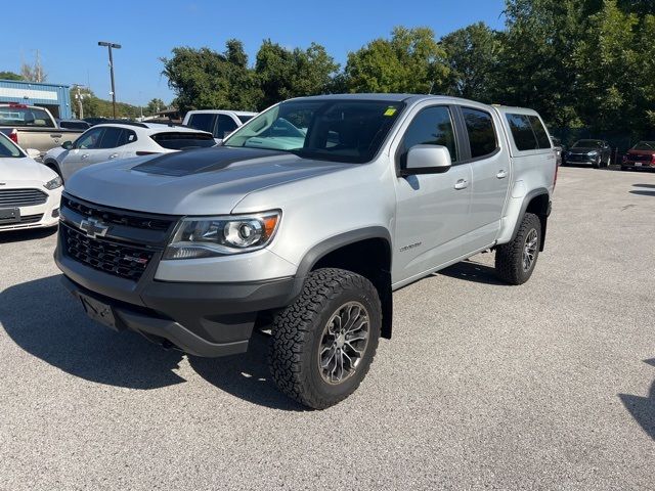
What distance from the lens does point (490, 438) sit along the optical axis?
113 inches

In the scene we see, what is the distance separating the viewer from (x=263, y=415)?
9.82 feet

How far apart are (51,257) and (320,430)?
466cm

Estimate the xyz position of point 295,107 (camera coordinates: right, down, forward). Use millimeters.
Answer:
(-271, -1157, 4363)

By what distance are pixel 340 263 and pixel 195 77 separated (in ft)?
132

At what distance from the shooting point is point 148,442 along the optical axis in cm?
273

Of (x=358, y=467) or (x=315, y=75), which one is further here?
(x=315, y=75)

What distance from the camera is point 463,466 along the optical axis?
262 cm

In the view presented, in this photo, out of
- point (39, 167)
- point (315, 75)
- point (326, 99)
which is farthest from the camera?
point (315, 75)

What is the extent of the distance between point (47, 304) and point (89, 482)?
2.60 m

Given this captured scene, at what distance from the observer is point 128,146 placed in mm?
8570

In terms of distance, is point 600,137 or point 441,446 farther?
point 600,137

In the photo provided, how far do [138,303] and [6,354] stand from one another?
1.70 m

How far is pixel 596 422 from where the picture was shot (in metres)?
3.04

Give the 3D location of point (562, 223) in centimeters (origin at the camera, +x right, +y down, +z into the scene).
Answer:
(435, -41, 961)

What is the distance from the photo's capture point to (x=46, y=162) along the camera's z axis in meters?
10.1

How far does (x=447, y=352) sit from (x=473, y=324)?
0.68 metres

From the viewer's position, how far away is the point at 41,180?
22.6 ft

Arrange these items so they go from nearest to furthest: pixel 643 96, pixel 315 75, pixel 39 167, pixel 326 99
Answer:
pixel 326 99 < pixel 39 167 < pixel 643 96 < pixel 315 75

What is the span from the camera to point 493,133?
4809 mm

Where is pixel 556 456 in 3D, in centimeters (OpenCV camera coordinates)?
(120, 111, 272)

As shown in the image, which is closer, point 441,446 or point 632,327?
point 441,446

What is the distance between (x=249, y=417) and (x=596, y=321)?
332 cm
